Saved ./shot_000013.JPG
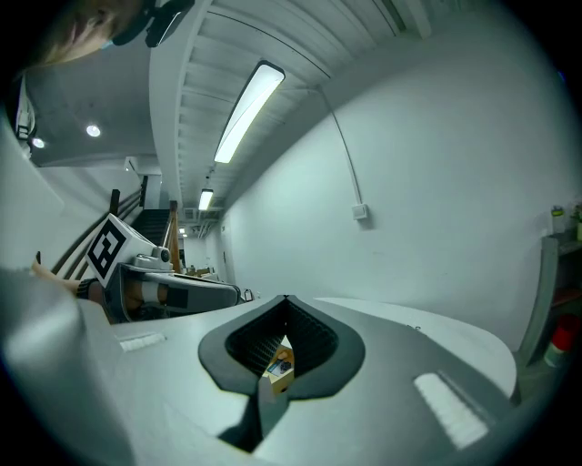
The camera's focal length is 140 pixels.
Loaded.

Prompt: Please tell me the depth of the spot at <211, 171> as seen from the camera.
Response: Somewhere near 210 centimetres.

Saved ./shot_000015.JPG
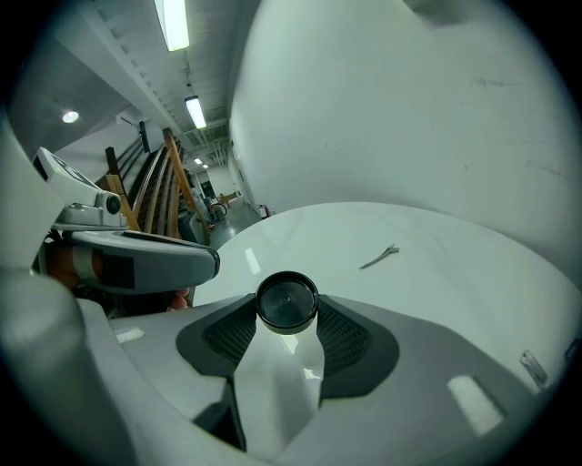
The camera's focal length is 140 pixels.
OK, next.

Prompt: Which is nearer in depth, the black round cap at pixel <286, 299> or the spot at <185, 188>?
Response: The black round cap at pixel <286, 299> sits closer.

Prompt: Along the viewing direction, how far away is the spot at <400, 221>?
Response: I'd say 28 centimetres.

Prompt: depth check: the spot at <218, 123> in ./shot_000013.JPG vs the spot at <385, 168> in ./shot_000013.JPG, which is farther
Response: The spot at <218, 123> in ./shot_000013.JPG.

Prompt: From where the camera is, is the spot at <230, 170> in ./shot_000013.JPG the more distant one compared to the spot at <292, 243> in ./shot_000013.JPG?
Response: yes

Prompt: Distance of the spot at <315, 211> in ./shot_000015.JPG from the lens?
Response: Maybe 46 centimetres.

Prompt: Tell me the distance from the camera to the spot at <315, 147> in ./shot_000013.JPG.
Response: Its depth is about 104 centimetres.

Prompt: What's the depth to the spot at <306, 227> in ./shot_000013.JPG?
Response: Maybe 118 centimetres.

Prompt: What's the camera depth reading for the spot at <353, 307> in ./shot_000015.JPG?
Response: 8 centimetres or so.

